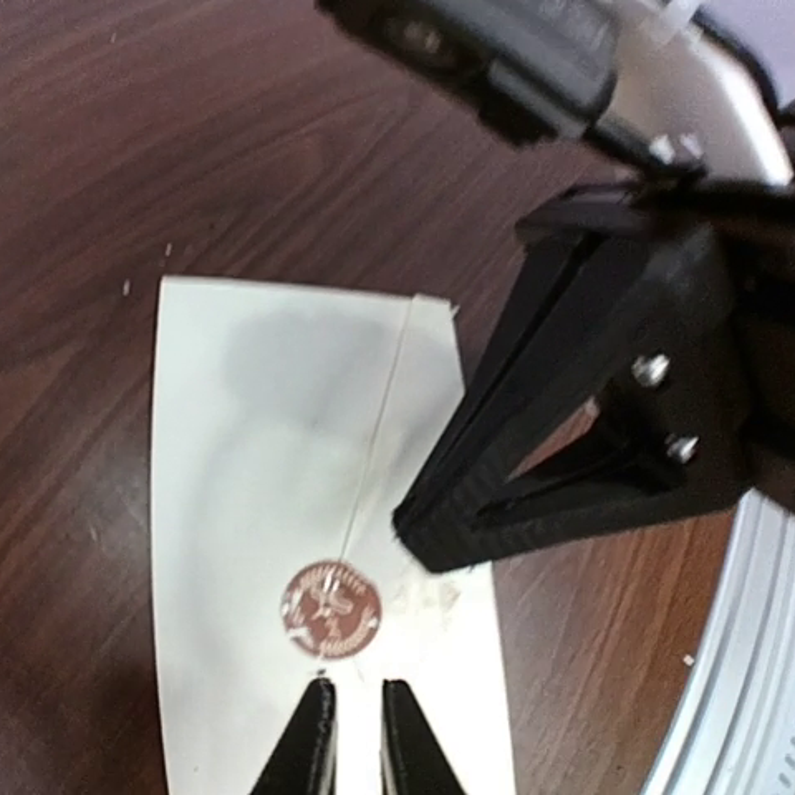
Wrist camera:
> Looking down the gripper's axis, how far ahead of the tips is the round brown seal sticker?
6.1 cm
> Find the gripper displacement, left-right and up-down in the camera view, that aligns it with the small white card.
Left by 1.9 cm / up by 1.5 cm
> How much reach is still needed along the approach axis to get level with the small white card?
10.7 cm
